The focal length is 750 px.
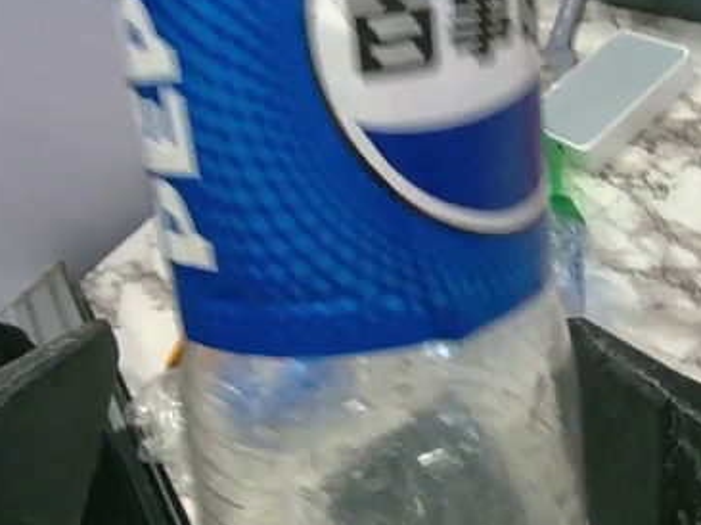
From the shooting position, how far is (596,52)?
53.0 centimetres

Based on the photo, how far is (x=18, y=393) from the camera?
110 millimetres

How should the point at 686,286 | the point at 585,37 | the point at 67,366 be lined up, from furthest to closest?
1. the point at 585,37
2. the point at 686,286
3. the point at 67,366

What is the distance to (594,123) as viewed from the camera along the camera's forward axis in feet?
1.60

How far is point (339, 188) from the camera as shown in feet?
0.29

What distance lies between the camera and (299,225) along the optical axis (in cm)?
9.1

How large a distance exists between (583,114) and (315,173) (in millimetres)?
449

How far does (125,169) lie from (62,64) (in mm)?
123

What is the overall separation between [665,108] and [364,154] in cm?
46.3

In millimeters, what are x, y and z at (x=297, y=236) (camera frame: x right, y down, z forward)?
(-6, -3, 91)

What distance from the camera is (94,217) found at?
0.78m

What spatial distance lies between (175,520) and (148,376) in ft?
0.46

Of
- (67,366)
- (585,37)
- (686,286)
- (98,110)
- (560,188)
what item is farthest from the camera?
(98,110)

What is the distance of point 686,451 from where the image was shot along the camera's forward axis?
0.09m

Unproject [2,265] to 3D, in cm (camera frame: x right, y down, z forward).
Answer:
(-35.0, 0.3, 75.8)

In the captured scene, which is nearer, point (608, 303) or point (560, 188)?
point (608, 303)

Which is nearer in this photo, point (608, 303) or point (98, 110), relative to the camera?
point (608, 303)

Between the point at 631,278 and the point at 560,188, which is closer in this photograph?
the point at 631,278

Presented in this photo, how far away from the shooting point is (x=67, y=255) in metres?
0.79

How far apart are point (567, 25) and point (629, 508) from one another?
555 millimetres

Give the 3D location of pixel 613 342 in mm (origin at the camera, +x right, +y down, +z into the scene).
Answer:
(44, 13, 125)

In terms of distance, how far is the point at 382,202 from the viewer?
91mm
